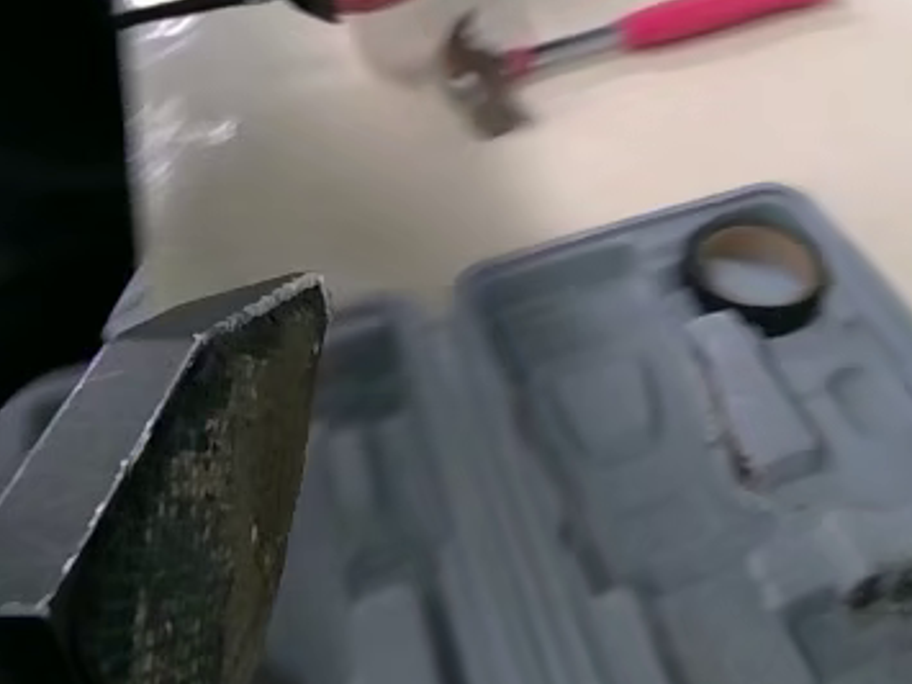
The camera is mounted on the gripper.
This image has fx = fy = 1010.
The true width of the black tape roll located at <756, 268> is 4 cm.
